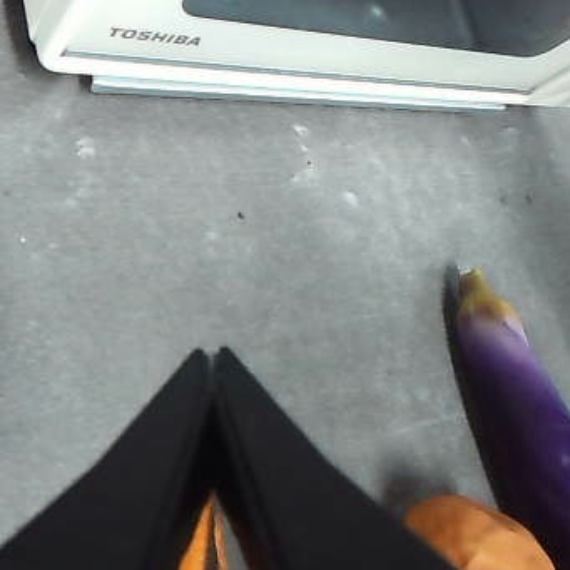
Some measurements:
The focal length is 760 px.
1. Which vertical edge of the frame is the closest one to the eggplant @ column 552, row 482, left or right?
right
2. Is the eggplant @ column 552, row 482 less or more of a hazard to an arm working on the right side of the view than to one on the left?
more
